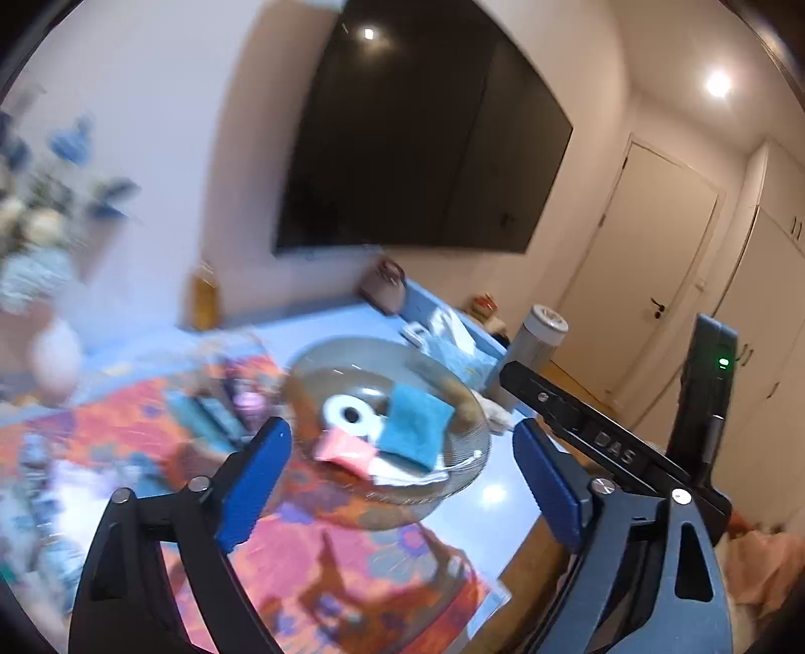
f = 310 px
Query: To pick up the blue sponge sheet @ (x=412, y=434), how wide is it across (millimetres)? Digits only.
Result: 82
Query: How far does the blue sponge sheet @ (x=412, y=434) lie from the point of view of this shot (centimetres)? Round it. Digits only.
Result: 39
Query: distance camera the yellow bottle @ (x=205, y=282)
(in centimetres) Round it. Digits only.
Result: 41
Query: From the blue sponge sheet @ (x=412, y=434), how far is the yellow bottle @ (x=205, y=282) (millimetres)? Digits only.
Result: 381
